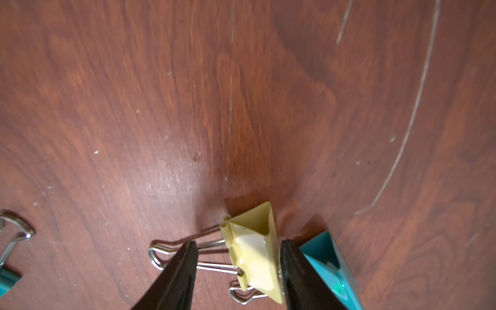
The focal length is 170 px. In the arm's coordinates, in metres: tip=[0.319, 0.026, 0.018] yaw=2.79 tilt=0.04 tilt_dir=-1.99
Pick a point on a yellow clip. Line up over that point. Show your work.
Yellow clip: pixel (255, 255)
Going straight down, the gripper lands at: (241, 251)
Gap right in the image ≈ 0.007 m
Gap up in the image ≈ 0.006 m (measured in the arm's xy plane; from this camera angle, the point appears below the landing spot)
Image right, in the arm's axes = (cos(yaw), sin(yaw)) = (cos(2.79), sin(2.79)) = (-0.939, 0.344)
Image up, in the arm's axes = (-sin(yaw), cos(yaw)) = (-0.344, -0.939)
Move = gap right × image right + gap up × image up = 0.007 × (-0.939, 0.344) + 0.006 × (-0.344, -0.939) = (-0.009, -0.003) m
New position = tip + move = (0.319, 0.026) + (-0.009, -0.003) = (0.310, 0.023) m
Distance to move = √((-0.009)² + (-0.003)²) = 0.009 m
Lined up before the move (within 0.02 m)? 0.009 < 0.02, so yes
